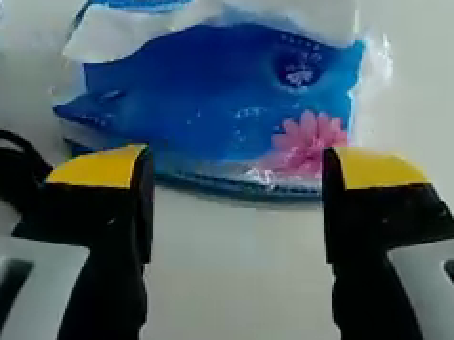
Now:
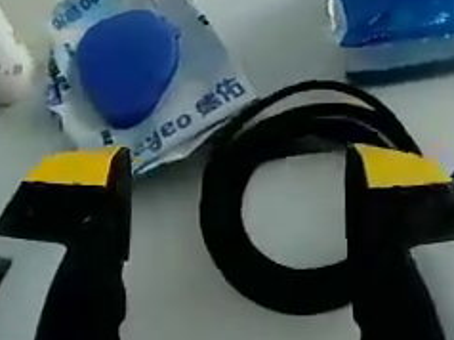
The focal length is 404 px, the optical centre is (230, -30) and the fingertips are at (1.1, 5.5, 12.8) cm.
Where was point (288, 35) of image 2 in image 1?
[39, 72]
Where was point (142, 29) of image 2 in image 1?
out of view
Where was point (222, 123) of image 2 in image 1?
out of view
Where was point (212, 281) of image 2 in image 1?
out of view
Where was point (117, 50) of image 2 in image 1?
out of view
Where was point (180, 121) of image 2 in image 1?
out of view
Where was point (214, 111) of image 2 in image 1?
out of view
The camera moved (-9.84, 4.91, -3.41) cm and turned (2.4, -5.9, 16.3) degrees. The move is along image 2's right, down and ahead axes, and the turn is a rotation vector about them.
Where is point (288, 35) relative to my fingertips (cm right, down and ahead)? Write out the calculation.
Match in image 1: (39, 72)
Lens distortion: too large to triangulate
Estimated depth: about 26.1 cm
Right of the camera = (x - centre x) * depth / focal length = (288 - 230) * 26.1 / 404 = 3.7 cm
Down from the camera = (y - centre y) * depth / focal length = (35 - (-30)) * 26.1 / 404 = 4.2 cm
From the fingertips = (right, down, depth) - fingertips = (3.7, 4.2, 26.1) - (1.1, 5.5, 12.8) = (2.6, -1.3, 13.3) cm
Is that point where the fingertips would close? no
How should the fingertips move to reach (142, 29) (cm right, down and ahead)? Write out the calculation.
Match in image 1: out of view, so can't triangulate
Estimated depth: about 28.9 cm
Right of the camera: about -6.5 cm
Down from the camera: about 4.3 cm
From the fingertips = (right, down, depth) - fingertips = (-6.5, 4.3, 28.9) - (1.1, 5.5, 12.8) = (-7.6, -1.2, 16.1) cm
Is that point where the fingertips would close? no
